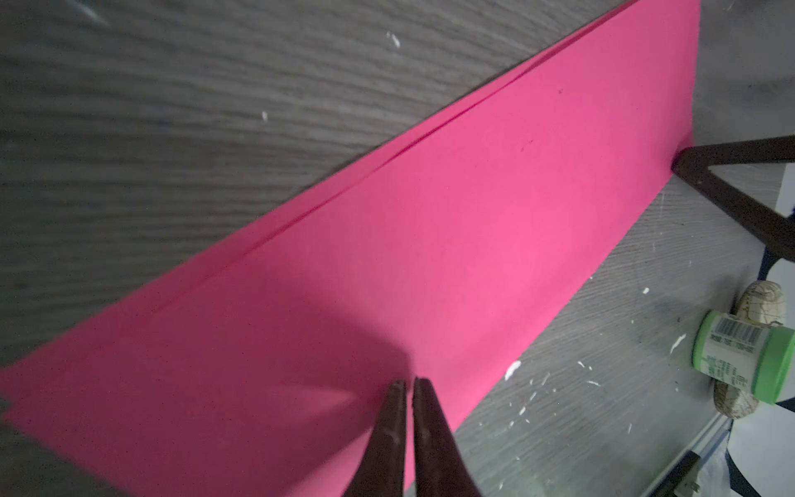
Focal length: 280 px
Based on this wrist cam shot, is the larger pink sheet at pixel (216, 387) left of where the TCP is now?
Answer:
Yes
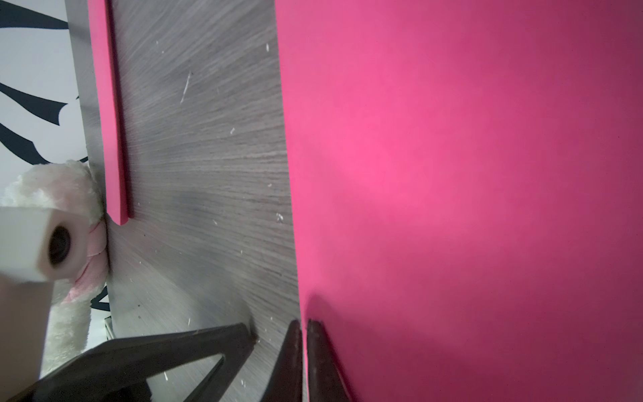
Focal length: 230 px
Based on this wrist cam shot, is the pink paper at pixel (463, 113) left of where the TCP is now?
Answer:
No
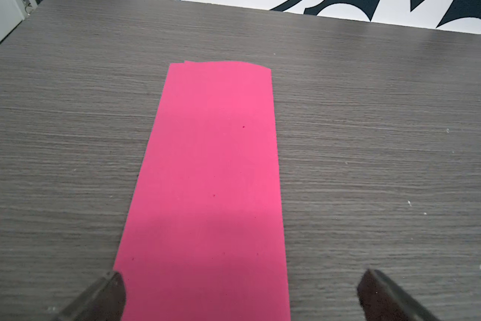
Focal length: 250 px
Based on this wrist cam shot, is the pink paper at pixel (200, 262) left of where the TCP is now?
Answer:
Yes
